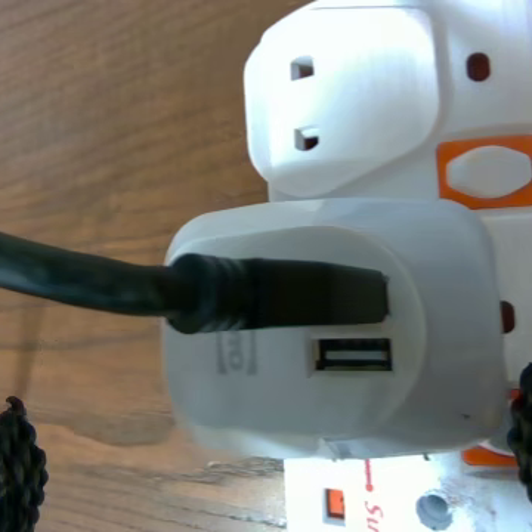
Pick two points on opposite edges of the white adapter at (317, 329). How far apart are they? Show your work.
True span ≈ 6.2 cm
Edges: (165, 337), (500, 320)
Span in the image = √((500 - 165)² + (337 - 320)²) = 335 px
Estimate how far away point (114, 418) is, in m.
0.181
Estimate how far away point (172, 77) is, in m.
0.176
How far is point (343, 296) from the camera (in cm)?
6.5
